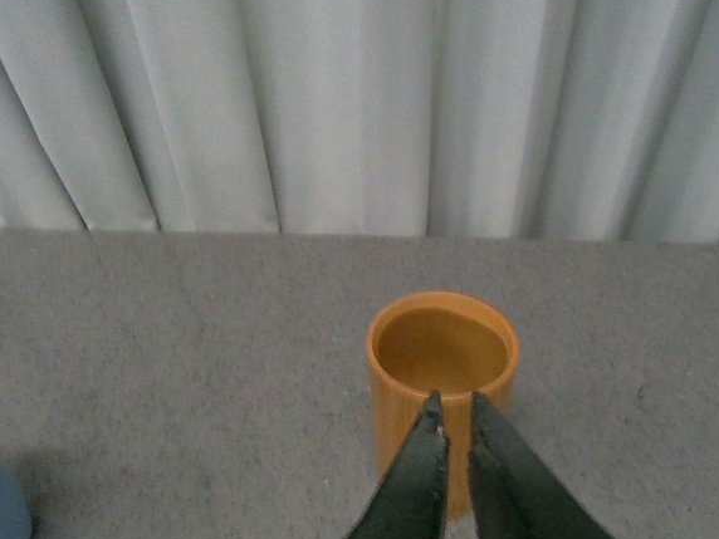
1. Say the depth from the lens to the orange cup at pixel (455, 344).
Approximately 0.328 m
